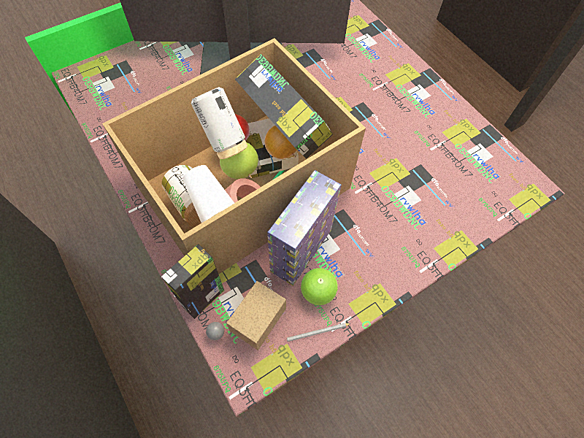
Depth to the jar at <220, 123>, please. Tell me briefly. The jar at <220, 123> is at a depth of 0.827m.
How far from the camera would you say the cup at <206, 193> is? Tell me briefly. The cup at <206, 193> sits 0.809m from the camera.
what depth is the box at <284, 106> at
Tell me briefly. The z-distance from the camera to the box at <284, 106> is 0.867m.
